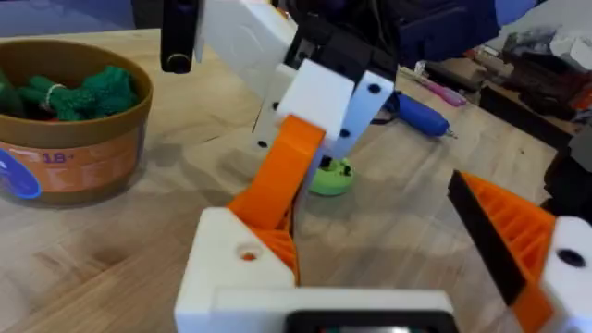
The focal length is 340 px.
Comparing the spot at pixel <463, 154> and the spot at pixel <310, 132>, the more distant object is the spot at pixel <463, 154>.
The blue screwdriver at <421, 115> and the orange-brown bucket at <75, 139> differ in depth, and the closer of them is the orange-brown bucket.
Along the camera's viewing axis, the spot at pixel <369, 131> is 0.594 m out.
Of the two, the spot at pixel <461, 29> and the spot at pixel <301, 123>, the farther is the spot at pixel <461, 29>.
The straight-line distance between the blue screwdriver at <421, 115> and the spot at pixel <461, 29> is 0.375 m.
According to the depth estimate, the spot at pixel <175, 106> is 0.467 m from the camera.
